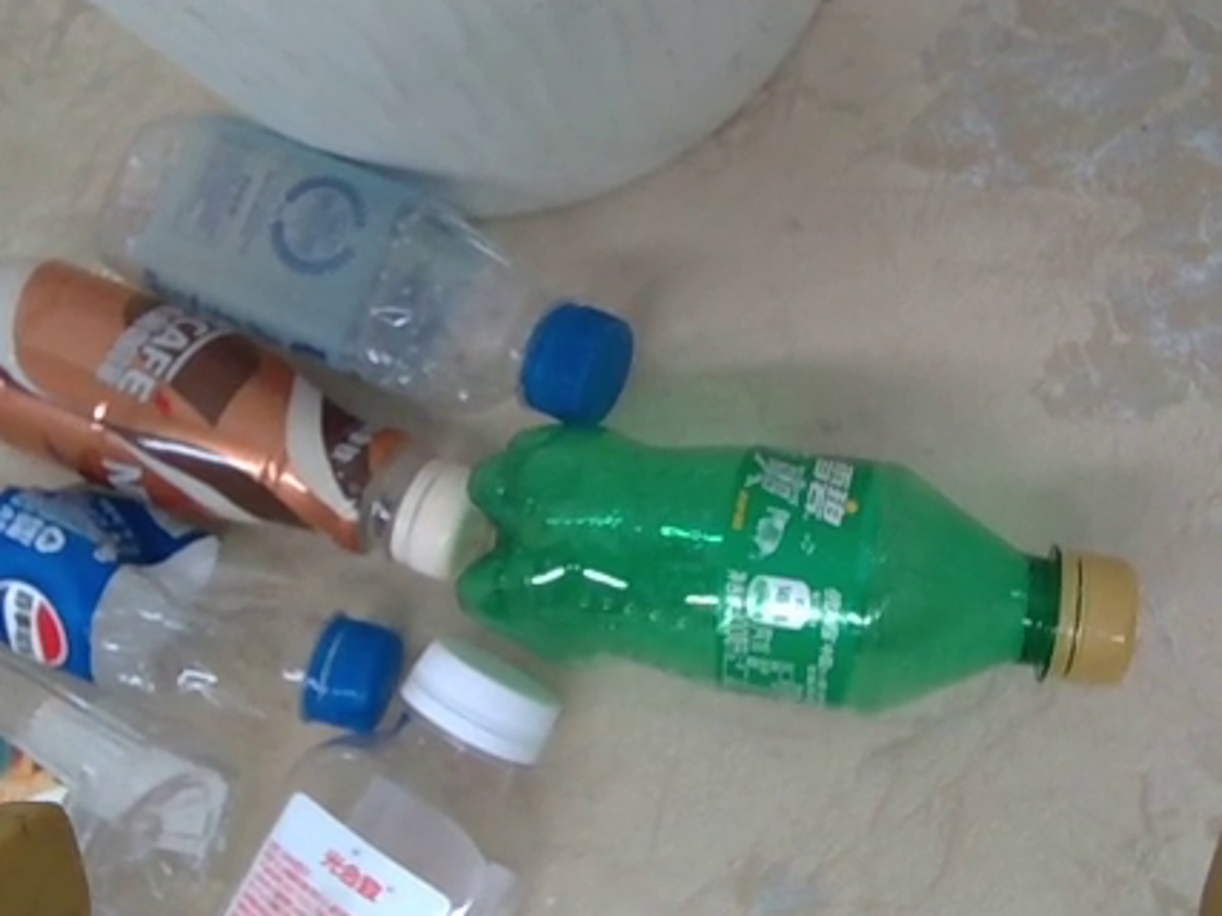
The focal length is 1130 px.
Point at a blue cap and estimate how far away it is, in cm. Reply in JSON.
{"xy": [579, 353], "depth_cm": 29.8}
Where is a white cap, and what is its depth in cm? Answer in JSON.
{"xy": [465, 691], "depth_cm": 28.4}
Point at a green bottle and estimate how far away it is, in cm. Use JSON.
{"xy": [745, 568], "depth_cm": 25.6}
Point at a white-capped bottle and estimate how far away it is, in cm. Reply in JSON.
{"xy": [376, 897], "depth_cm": 27.5}
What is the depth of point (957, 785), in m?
0.293
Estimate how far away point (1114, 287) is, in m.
0.310
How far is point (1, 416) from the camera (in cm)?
31.9
